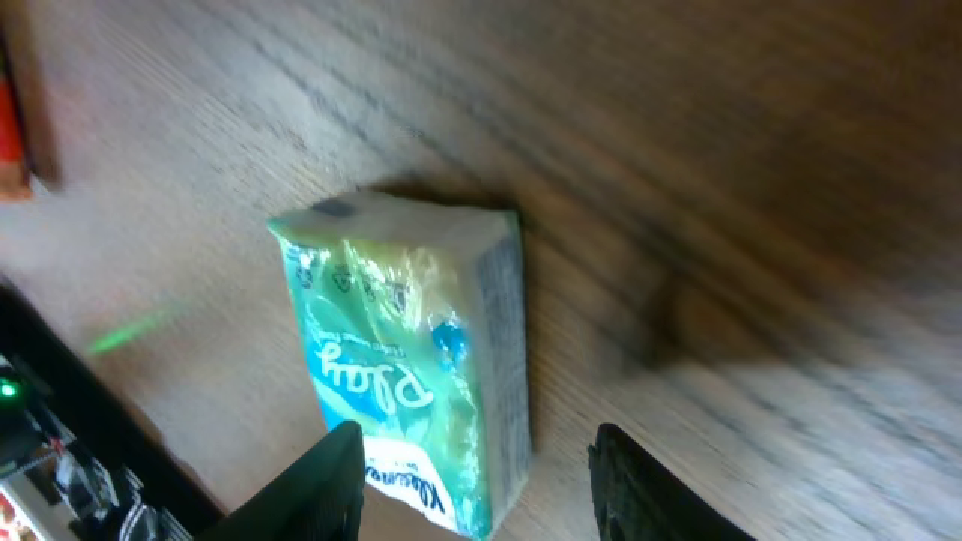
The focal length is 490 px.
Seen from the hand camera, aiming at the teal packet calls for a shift up.
